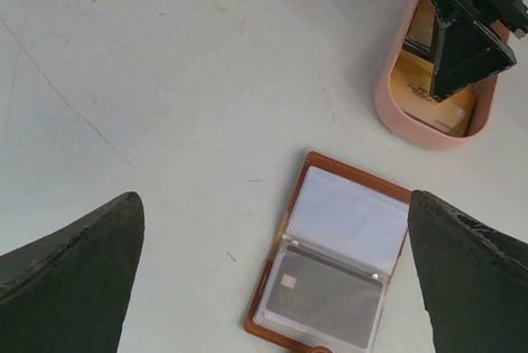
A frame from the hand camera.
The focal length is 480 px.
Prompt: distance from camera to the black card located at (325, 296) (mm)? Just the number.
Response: 378

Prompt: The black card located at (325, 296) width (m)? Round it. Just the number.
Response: 0.05

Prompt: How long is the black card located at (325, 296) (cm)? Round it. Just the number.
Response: 8

